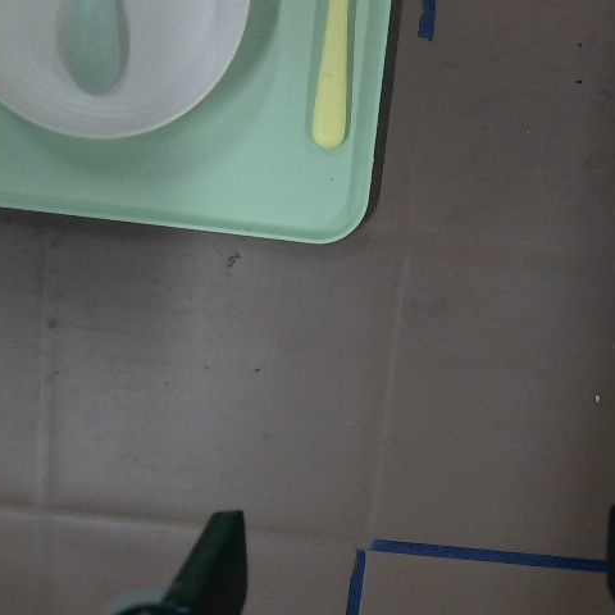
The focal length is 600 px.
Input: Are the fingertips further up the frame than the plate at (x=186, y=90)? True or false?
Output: false
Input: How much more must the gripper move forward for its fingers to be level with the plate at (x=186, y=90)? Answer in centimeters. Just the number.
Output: 26.4
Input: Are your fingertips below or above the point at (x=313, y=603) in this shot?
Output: above
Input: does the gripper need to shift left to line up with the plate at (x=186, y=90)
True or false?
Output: true
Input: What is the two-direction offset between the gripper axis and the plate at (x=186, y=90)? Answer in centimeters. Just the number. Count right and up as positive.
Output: (-14.3, 17.7)
